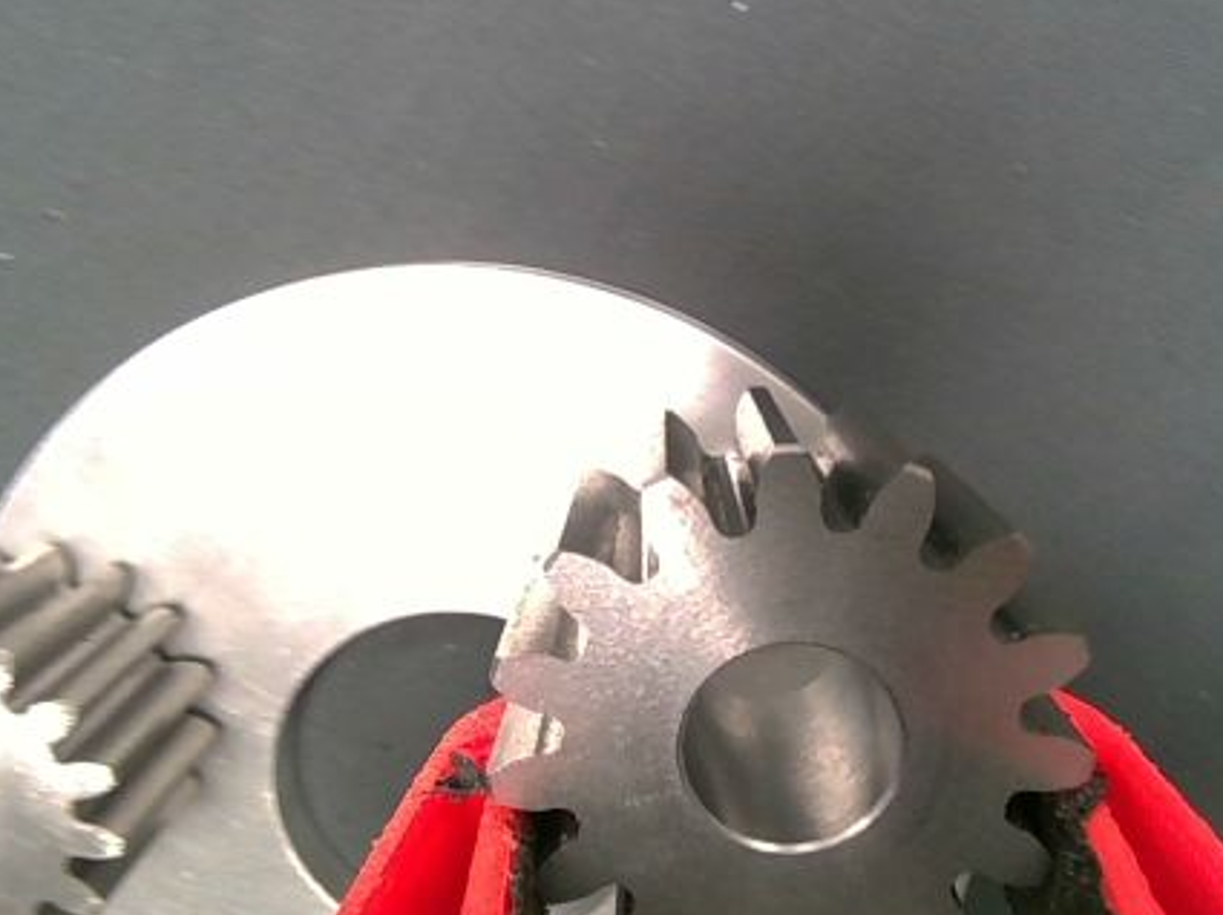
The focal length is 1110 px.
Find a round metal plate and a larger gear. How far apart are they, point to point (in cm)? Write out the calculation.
Round metal plate: pixel (349, 453), depth ≈ 13.7 cm
Larger gear: pixel (784, 804), depth ≈ 8.0 cm
Difference across the image ≈ 5.4 cm
Depth difference = 13.7 - 8.0 = 5.7 cm
Straight-line distance = √(difference across the image² + depth difference²) = √(5.4² + 5.7²) = 7.9 cm
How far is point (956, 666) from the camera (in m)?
0.074
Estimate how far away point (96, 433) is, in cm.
13.8
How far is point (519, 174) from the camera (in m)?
0.136
